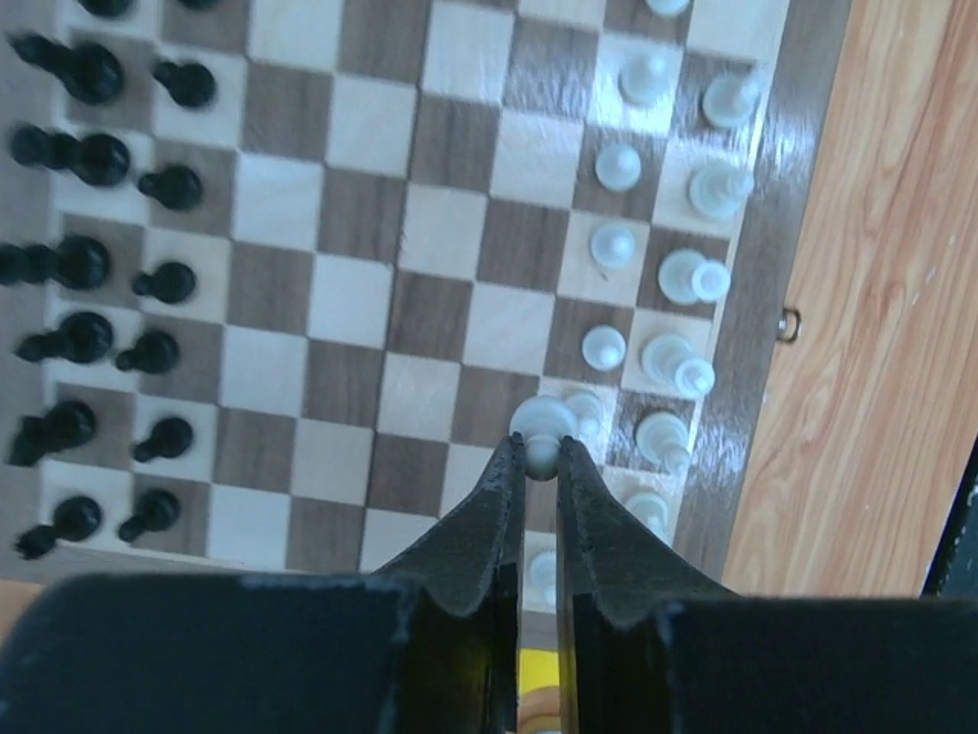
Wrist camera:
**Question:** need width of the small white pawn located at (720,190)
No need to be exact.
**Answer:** 21 millimetres

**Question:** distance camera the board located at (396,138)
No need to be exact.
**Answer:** 229 millimetres

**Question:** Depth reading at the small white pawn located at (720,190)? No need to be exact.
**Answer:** 235 millimetres

